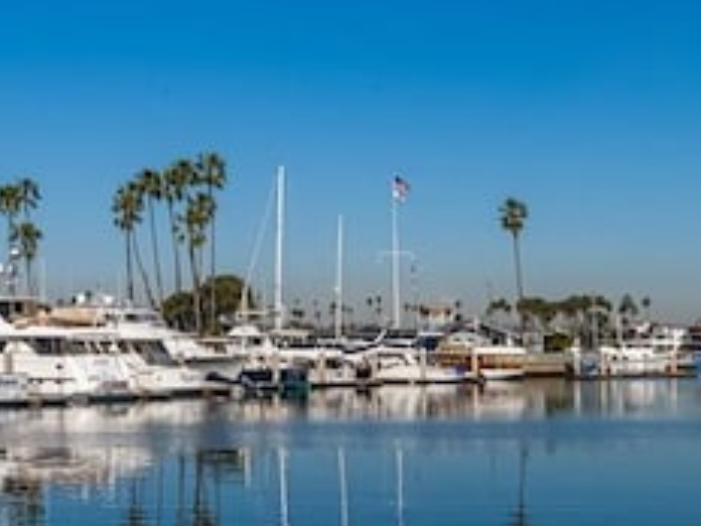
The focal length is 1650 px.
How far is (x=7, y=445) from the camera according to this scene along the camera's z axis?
5879 cm

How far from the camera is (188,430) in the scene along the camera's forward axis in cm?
6873

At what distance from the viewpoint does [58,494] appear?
41.9 m

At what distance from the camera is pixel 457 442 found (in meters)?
61.4

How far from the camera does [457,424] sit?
242ft

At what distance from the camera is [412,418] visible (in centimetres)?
7867

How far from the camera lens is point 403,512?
37.6 metres

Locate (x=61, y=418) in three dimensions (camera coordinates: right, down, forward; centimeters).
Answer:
(-1311, 717, 7718)

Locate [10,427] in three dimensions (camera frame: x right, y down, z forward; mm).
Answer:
(-13906, 6829, 69671)

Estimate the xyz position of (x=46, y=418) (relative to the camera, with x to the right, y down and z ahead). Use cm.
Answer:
(-1366, 710, 7649)

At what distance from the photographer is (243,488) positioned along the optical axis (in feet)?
144

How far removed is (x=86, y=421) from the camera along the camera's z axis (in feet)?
246
